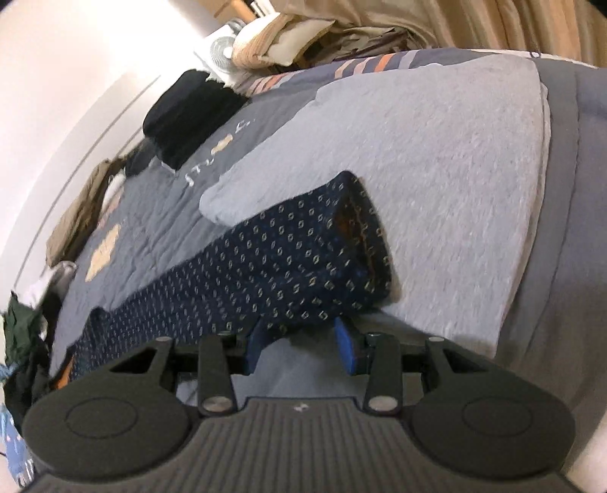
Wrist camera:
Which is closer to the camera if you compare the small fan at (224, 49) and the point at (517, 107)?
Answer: the point at (517, 107)
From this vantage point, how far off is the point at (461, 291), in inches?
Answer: 4.7 inches
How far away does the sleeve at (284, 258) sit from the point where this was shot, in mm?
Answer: 183 millimeters
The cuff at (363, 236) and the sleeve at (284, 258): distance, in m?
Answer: 0.055 meters
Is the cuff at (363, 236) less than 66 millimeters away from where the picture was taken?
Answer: nope
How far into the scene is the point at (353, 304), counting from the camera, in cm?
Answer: 14.6 centimeters
